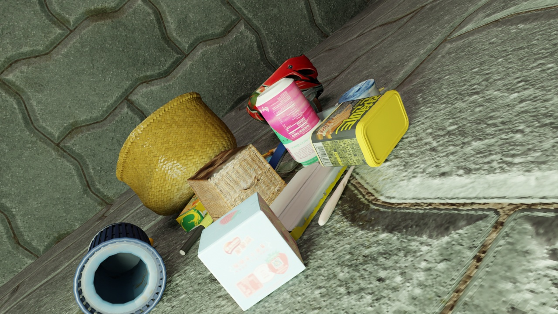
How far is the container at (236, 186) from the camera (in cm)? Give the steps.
Edges: (206, 211), (267, 162)
Physical span ≈ 15.3 cm
Span in the image = √((267 - 206)² + (211 - 162)²) = 78 px
Focal length ≈ 400 px
Depth = focal length × physical span / span in the image = 400 × 15.3 / 78 = 78.5 cm
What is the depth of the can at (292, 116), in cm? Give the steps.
Edges: (266, 89), (318, 161)
Physical span ≈ 17.6 cm
Span in the image = √((318 - 266)² + (161 - 89)²) = 89 px
Depth = focal length × physical span / span in the image = 400 × 17.6 / 89 = 79.1 cm
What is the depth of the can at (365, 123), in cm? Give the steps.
Edges: (315, 129), (407, 129)
Physical span ≈ 14.6 cm
Span in the image = 407 - 315 = 92 px
Depth = focal length × physical span / span in the image = 400 × 14.6 / 92 = 63.5 cm
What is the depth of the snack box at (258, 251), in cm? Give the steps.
Edges: (223, 215), (276, 289)
Physical span ≈ 11.4 cm
Span in the image = √((276 - 223)² + (289 - 215)²) = 91 px
Depth = focal length × physical span / span in the image = 400 × 11.4 / 91 = 50.1 cm
